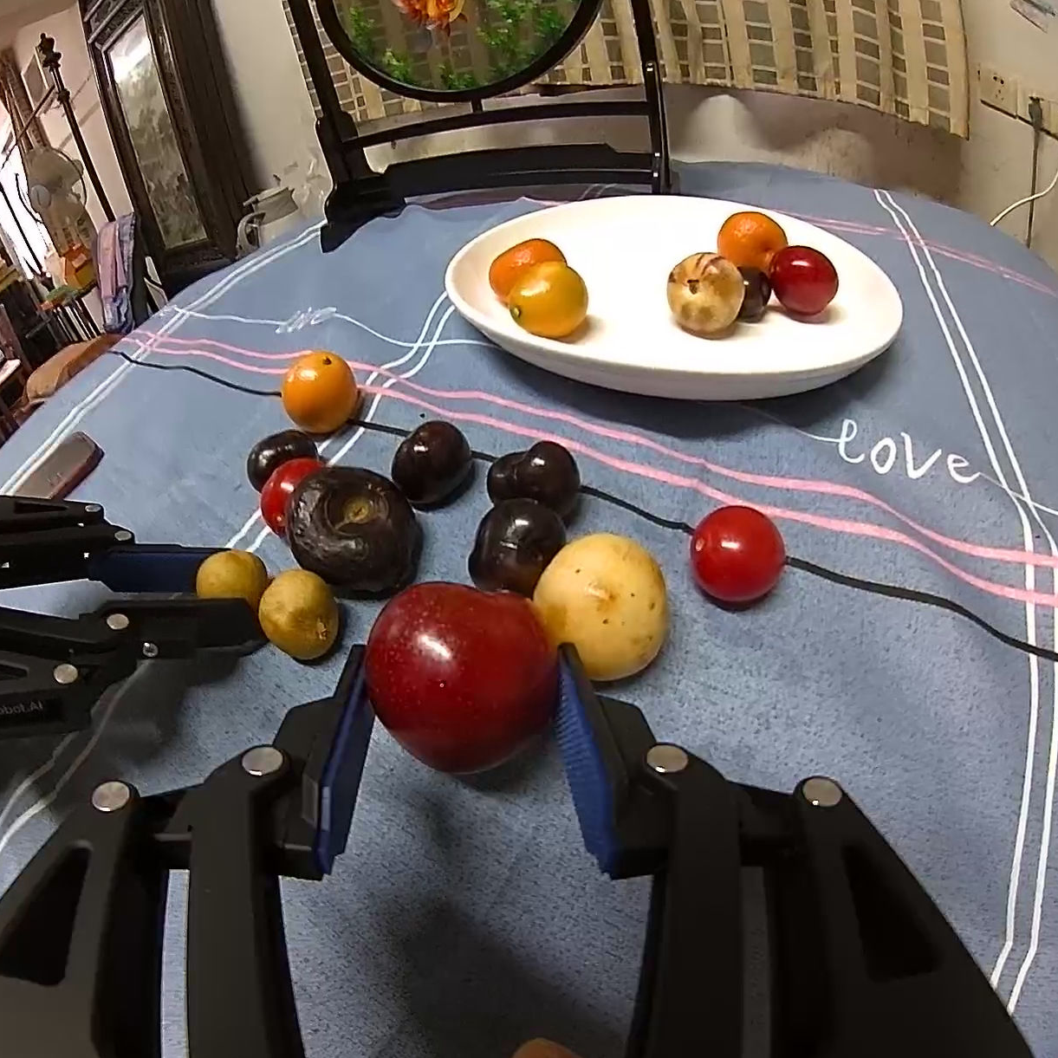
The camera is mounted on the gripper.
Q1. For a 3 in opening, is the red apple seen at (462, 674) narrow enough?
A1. Yes.

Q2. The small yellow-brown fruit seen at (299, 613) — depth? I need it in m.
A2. 0.157 m.

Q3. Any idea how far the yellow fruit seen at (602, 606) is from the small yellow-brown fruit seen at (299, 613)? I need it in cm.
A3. 9.1 cm.

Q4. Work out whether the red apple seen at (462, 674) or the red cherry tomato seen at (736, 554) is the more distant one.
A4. The red cherry tomato.

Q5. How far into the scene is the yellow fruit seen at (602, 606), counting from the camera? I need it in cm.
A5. 12.1 cm.

